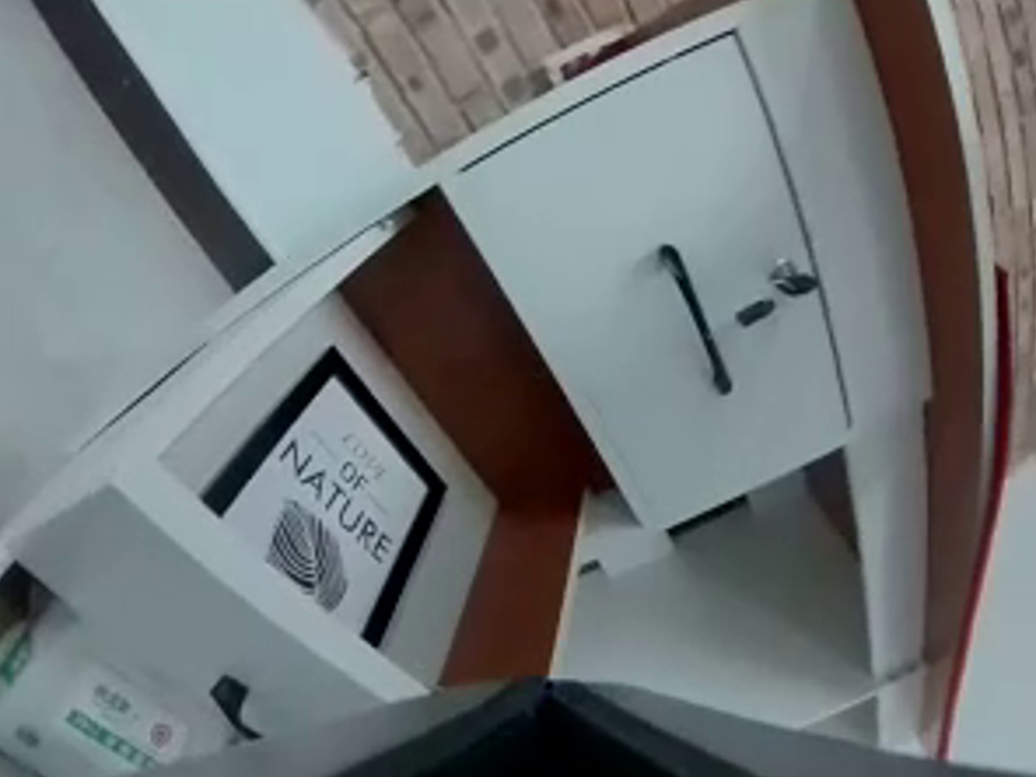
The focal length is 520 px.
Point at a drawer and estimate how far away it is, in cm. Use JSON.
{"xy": [635, 229], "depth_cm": 29.6}
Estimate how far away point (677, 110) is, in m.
0.26
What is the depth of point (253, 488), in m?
0.28
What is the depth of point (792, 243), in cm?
30.3
